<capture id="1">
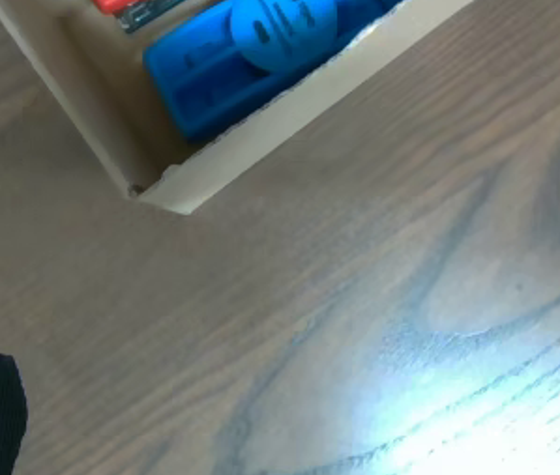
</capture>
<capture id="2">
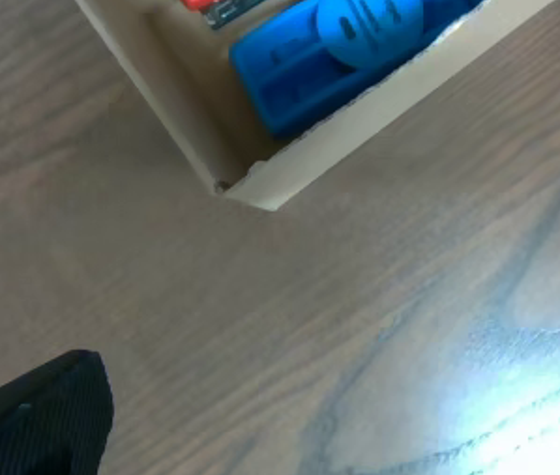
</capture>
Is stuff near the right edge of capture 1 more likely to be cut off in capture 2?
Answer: yes
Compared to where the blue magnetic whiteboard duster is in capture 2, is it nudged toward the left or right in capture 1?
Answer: left
